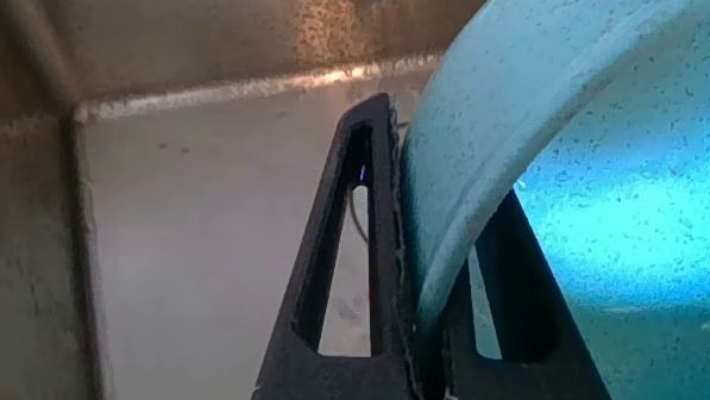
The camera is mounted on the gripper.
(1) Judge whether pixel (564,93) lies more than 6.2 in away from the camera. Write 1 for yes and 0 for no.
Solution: 0
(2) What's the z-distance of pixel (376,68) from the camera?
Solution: 22.1 in
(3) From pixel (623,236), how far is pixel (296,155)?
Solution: 14.7 in
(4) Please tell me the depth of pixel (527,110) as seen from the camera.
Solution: 3.6 in
